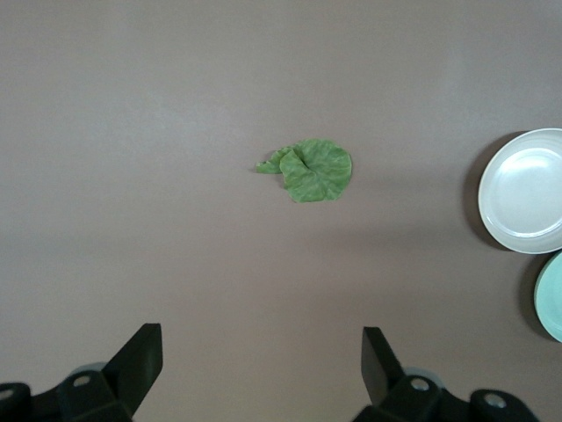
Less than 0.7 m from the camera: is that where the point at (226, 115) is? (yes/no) Yes
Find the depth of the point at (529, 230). Its depth is about 0.554 m.
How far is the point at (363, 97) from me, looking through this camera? It's roughly 0.530 m from the lens.
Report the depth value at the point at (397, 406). Its depth is about 0.093 m.
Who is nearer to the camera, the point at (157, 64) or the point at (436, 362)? The point at (157, 64) is nearer.
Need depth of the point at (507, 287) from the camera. The point at (507, 287) sits about 0.584 m away.
